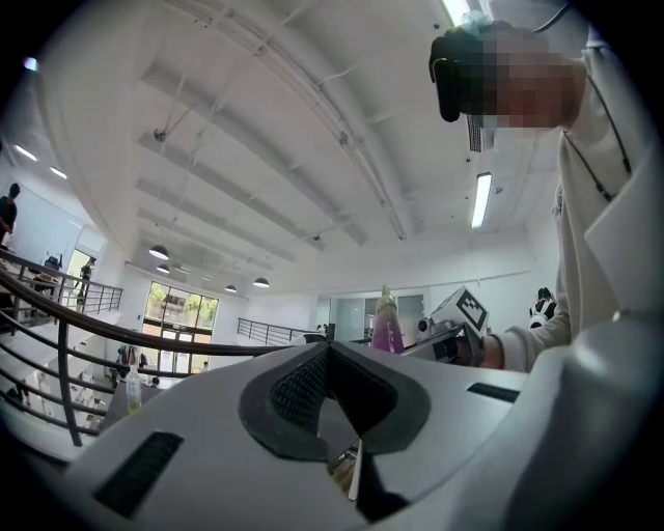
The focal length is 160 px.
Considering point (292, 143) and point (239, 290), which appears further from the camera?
point (239, 290)

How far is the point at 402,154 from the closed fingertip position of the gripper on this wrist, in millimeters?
2643

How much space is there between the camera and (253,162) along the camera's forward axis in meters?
2.288

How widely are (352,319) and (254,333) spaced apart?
13.371ft

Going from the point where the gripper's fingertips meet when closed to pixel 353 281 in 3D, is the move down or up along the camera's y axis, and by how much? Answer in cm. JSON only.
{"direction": "down", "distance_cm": 38.2}

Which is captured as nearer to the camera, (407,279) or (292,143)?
(292,143)

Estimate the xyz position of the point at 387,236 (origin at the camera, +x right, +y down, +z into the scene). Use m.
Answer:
(1.576, -0.784, 4.044)

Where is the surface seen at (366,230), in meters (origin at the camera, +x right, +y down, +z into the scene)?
(0.980, -0.917, 3.953)

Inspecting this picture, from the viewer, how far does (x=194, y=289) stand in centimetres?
561.2

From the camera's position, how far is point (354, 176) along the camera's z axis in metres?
2.456

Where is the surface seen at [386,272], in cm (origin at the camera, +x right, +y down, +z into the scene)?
(145.9, 15.8, 384.5)

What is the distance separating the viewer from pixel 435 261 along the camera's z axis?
320.8 cm

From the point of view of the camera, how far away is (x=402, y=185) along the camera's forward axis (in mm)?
2397

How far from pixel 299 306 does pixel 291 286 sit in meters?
0.823

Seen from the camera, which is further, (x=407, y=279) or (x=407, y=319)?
(x=407, y=319)

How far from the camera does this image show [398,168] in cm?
210.7

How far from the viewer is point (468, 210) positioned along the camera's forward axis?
249.4cm

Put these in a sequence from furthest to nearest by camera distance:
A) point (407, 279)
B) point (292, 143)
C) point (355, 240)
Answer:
point (355, 240) → point (407, 279) → point (292, 143)

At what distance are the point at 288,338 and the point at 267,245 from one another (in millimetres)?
3295

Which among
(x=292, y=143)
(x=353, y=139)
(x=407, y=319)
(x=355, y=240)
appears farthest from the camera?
(x=407, y=319)

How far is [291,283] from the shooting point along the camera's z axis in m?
5.723

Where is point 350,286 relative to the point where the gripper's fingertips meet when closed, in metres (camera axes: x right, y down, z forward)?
(0.584, 0.527, 4.218)

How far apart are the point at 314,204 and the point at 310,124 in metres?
1.444

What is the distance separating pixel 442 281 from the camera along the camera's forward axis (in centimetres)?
299.8

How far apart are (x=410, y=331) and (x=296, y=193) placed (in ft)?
16.925

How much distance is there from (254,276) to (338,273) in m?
4.391

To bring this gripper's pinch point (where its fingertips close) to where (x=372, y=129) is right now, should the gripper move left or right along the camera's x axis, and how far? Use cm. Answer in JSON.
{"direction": "right", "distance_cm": 55.9}
